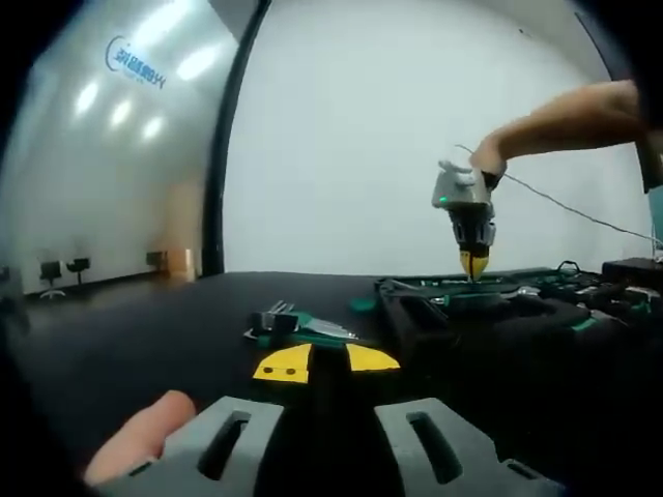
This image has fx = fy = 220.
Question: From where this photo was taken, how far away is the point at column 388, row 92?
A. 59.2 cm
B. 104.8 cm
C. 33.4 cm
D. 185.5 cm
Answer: A. 59.2 cm

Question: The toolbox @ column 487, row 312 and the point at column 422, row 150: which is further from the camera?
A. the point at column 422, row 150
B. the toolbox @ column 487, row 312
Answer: A. the point at column 422, row 150

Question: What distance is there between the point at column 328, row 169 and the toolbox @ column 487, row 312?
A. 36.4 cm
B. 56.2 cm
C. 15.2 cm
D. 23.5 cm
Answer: B. 56.2 cm

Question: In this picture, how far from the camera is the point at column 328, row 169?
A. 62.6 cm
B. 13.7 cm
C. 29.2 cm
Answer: A. 62.6 cm

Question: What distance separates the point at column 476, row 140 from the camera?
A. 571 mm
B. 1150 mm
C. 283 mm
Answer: A. 571 mm

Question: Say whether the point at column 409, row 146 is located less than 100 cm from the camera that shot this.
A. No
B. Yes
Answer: B. Yes

